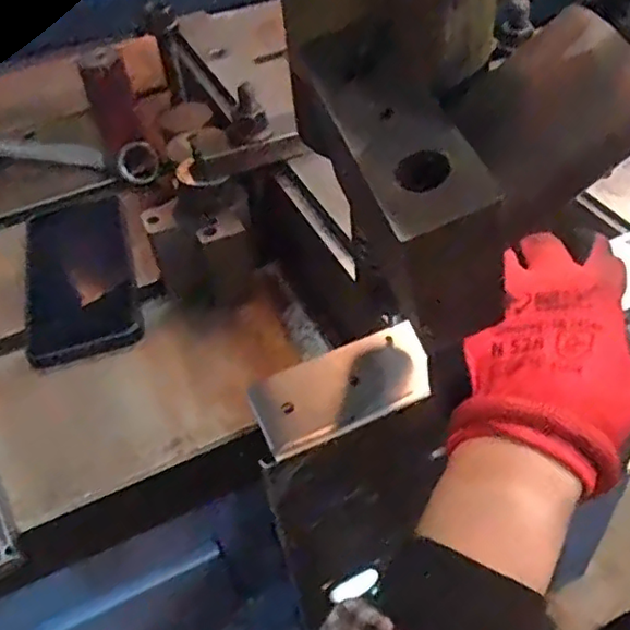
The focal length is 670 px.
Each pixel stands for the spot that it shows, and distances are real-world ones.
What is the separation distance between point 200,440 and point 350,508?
0.104m

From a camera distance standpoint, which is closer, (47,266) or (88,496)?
(88,496)

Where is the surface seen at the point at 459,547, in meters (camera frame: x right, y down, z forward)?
(0.054, 0.087, 0.251)

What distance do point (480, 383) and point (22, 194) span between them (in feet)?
1.593

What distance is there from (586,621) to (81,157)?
3.214 feet

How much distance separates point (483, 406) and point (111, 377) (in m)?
0.267

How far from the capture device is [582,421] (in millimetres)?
265

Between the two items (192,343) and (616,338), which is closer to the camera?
(616,338)

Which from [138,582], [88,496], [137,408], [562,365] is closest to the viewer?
[562,365]

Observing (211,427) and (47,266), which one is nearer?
(211,427)

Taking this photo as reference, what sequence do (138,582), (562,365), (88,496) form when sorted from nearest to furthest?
1. (562,365)
2. (88,496)
3. (138,582)

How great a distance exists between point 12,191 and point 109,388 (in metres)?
0.278

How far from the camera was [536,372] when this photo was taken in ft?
0.920

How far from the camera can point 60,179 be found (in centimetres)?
61.3

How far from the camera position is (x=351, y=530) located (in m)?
0.363

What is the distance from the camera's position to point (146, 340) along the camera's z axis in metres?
0.468

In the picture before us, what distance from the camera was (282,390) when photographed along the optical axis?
12.56 inches

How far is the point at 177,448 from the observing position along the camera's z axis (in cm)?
40.0

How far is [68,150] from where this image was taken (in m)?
0.635

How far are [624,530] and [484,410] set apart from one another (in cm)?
93.6

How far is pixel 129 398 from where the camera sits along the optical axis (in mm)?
436

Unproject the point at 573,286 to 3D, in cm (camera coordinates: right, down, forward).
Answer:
(11.2, -1.3, 29.1)

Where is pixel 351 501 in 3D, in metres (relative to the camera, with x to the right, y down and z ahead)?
(0.019, 0.097, 0.350)
